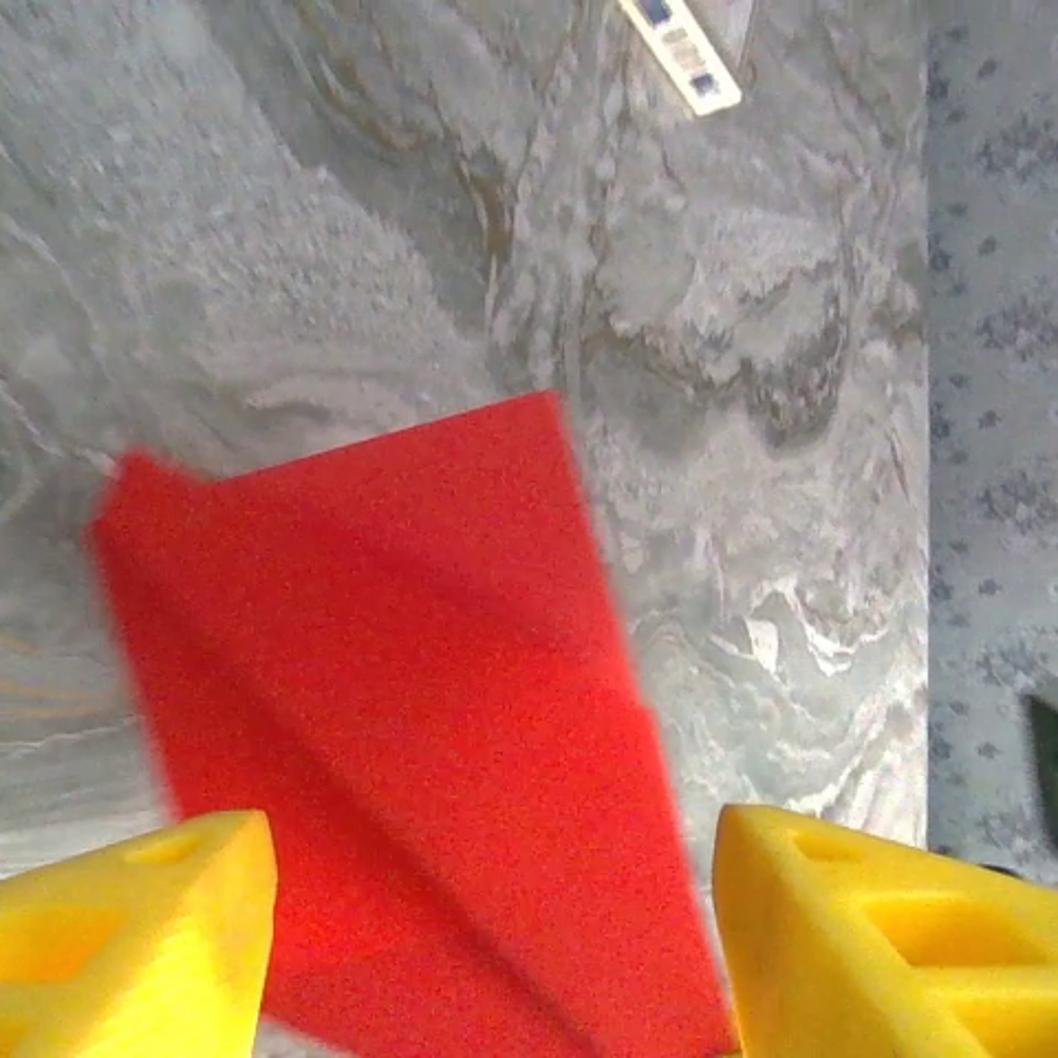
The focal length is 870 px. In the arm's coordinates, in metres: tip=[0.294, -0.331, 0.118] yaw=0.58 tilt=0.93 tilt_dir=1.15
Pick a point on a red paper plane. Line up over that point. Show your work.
Red paper plane: at (371, 638)
Spot straight below the gripper: (83, 719)
Gap right in the picture: about 0.028 m
Gap up in the picture: about 0.017 m
Picture right, in the arm's axes = (cos(yaw), sin(yaw)) = (cos(0.58), sin(0.58)) = (0.836, 0.548)
Picture up, in the arm's axes = (-sin(yaw), cos(yaw)) = (-0.548, 0.836)
Move = gap right * picture right + gap up * picture up = 0.028 * (0.836, 0.548) + 0.017 * (-0.548, 0.836) = (0.014, 0.030) m
New position = tip + move = (0.294, -0.331) + (0.014, 0.030) = (0.308, -0.301) m
Length of the move = sqrt(0.014^2 + 0.030^2) = 0.033 m
Lined up to begin with (within 0.02 m)? 0.033 >= 0.02, so no
